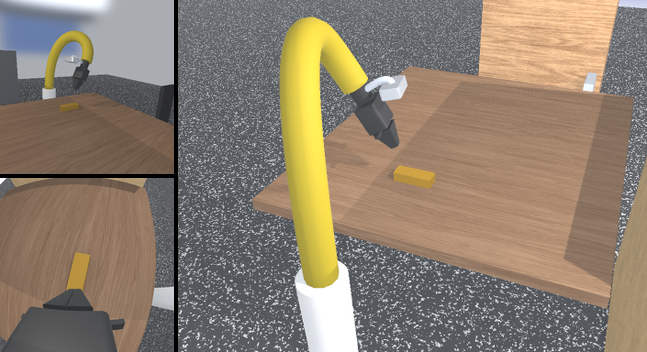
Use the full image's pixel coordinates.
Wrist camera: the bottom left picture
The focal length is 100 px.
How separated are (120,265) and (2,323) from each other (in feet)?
1.35

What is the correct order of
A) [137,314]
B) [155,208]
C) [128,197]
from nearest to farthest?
[137,314]
[128,197]
[155,208]

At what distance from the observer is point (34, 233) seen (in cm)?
25.7

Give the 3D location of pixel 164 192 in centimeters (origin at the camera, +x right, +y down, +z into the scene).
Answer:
(161.8, -153.5, 118.1)

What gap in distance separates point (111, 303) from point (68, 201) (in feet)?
1.07

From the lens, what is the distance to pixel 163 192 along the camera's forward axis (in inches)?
46.70

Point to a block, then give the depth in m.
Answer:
(78, 271), 0.201 m

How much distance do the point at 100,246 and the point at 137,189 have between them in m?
0.33

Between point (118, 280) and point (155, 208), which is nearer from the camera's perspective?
point (118, 280)

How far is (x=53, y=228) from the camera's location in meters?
0.26

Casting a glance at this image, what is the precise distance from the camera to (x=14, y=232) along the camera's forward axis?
267 mm

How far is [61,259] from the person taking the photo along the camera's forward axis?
0.23 metres

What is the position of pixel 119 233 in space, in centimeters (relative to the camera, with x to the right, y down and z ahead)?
(8.6, -8.2, 24.0)

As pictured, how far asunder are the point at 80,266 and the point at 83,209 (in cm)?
18.2

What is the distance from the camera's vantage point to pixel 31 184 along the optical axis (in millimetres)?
345

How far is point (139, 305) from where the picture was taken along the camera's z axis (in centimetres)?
19.7

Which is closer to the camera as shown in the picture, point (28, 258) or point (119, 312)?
point (119, 312)

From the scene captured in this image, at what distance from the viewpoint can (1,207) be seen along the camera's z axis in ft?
1.07
